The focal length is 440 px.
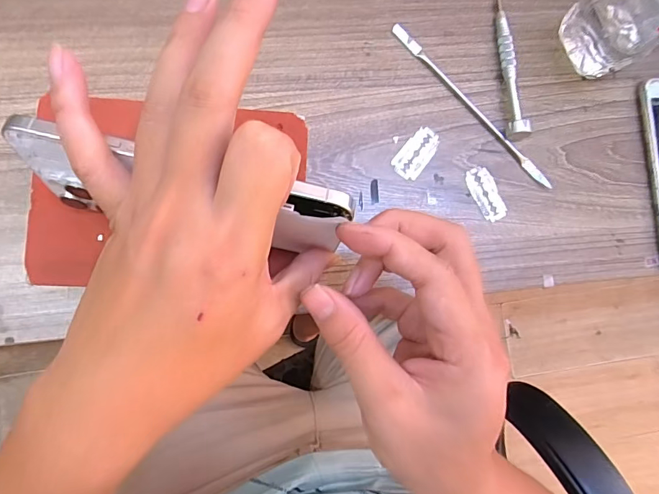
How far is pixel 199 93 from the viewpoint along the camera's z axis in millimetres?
158

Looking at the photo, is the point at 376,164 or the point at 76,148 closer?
the point at 76,148

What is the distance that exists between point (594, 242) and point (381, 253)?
0.738 ft

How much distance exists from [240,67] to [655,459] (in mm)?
1400

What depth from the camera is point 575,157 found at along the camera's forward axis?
1.130ft

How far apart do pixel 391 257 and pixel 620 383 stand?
1.249 metres

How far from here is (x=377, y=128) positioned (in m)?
0.327

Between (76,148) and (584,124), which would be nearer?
(76,148)

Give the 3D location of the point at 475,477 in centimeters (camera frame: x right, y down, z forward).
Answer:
(7.4, 11.7, 22.0)

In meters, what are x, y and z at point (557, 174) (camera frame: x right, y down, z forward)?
(0.178, -0.057, 0.341)

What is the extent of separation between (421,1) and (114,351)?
32.7 centimetres

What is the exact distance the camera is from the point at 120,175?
18.8 centimetres

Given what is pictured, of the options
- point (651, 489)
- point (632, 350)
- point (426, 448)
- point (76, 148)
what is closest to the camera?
point (76, 148)

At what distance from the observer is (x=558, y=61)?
1.147 ft

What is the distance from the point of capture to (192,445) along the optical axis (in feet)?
1.396

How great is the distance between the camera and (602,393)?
1.144 meters

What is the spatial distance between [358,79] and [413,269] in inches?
7.35

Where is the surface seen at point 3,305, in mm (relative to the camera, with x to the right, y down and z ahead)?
(-214, 38, 286)

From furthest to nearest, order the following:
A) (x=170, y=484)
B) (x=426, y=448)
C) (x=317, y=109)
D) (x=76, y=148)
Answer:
(x=170, y=484)
(x=317, y=109)
(x=426, y=448)
(x=76, y=148)

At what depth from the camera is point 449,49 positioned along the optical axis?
339mm

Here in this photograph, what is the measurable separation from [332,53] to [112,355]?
0.260 metres

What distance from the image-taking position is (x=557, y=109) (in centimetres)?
34.6

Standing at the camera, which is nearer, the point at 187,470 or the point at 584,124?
the point at 584,124
